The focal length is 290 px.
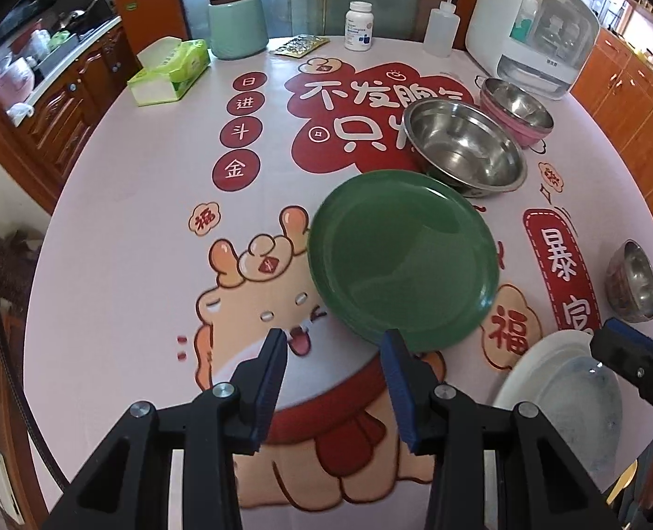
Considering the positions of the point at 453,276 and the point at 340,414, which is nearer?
the point at 340,414

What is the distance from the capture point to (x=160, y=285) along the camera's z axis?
0.240m

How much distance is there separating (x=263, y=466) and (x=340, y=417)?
7.5 centimetres

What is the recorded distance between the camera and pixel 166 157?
1.014ft

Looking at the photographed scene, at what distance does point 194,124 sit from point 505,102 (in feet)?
1.494

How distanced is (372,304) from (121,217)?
29.6 centimetres

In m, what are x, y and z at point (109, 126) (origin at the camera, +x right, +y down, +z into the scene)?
(-0.382, -0.243, 0.350)

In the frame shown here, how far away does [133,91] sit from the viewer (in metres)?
0.332

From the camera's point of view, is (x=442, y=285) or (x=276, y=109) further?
(x=276, y=109)

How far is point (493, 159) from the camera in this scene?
0.293 metres

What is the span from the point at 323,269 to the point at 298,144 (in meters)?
0.168

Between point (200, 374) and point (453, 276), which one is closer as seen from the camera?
point (200, 374)

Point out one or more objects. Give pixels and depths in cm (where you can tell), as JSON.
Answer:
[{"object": "large steel bowl", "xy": [465, 145], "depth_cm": 31.1}, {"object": "pink bowl", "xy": [516, 110]}, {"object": "white appliance", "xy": [533, 24]}, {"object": "green canister", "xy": [238, 24]}, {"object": "pill bottle", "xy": [360, 27], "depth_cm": 38.1}, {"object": "white plate", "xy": [561, 392], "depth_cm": 20.0}]

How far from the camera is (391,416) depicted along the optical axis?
202 mm

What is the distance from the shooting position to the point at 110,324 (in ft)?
0.728

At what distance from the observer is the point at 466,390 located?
20.8cm

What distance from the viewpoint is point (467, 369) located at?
0.710ft

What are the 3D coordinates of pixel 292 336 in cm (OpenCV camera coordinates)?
(-2.8, 5.8, 22.7)
